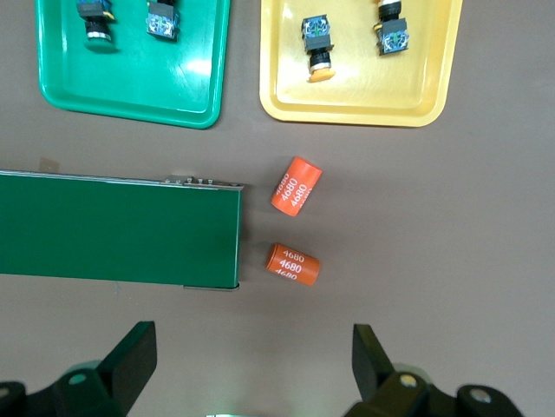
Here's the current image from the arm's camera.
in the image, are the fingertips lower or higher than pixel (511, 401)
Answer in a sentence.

The fingertips are higher in the image.

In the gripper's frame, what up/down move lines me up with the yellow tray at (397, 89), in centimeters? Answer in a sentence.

The TCP, moving up or down in the gripper's own frame to center on the yellow tray at (397, 89), needs to go 19.8 cm up.

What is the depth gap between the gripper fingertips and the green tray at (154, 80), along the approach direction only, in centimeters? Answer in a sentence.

The fingertips would come level with the green tray at (154, 80) after a forward move of 35.1 cm.

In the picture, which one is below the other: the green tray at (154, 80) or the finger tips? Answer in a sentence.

The finger tips appear below the green tray at (154, 80) in the picture.

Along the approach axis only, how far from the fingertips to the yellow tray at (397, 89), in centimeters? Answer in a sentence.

The fingertips would come level with the yellow tray at (397, 89) after a forward move of 35.3 cm.

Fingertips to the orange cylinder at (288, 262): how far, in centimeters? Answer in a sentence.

Measured at the fingertips, my distance to the orange cylinder at (288, 262) is 36.8 cm.

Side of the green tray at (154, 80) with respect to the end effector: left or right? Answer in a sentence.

From the hand's current position, the green tray at (154, 80) is to the left.

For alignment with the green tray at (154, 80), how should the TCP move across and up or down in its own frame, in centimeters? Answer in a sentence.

Aligning the claw with the green tray at (154, 80) in the gripper's own frame takes 16.8 cm left and 21.0 cm up.

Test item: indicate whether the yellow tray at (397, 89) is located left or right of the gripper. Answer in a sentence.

Relative to the gripper, the yellow tray at (397, 89) is on the right.

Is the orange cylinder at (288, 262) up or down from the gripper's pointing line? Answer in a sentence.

In the gripper's own frame, pointing straight at the orange cylinder at (288, 262) requires the gripper to move down.

